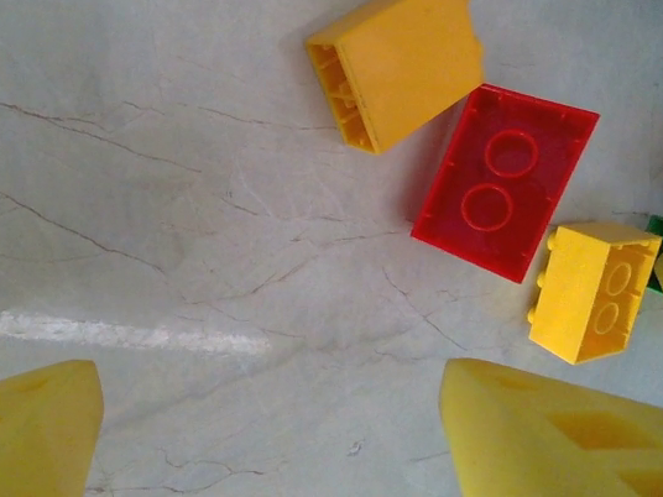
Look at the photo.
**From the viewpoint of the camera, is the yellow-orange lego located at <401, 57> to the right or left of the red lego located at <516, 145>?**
Left

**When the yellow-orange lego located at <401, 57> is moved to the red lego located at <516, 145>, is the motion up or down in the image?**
Down

